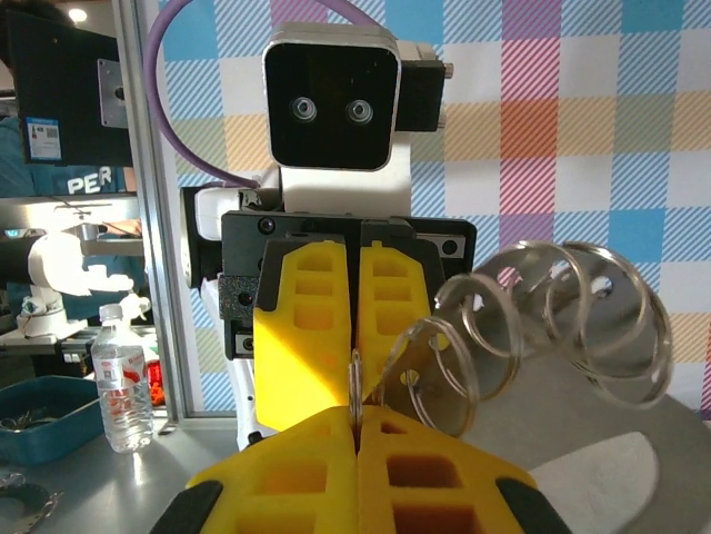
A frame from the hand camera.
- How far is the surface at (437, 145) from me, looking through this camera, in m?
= 0.683
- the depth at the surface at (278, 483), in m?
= 0.071
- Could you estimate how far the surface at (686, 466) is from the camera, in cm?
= 57.2
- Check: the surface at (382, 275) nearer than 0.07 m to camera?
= no
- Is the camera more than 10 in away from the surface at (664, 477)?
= yes
